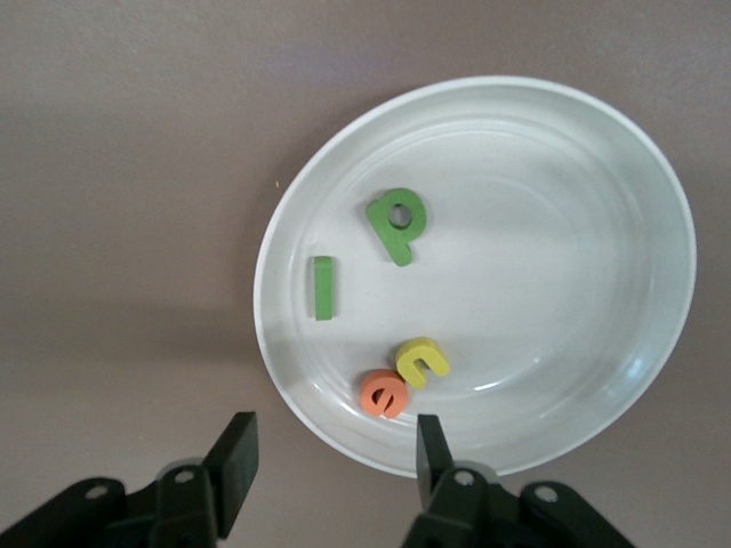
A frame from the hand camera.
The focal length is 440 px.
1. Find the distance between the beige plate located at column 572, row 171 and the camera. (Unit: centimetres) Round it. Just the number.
19
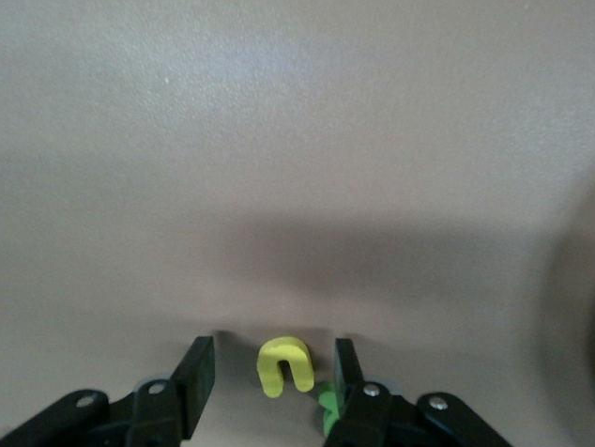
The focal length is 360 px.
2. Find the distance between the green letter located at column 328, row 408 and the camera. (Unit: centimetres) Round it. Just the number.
16
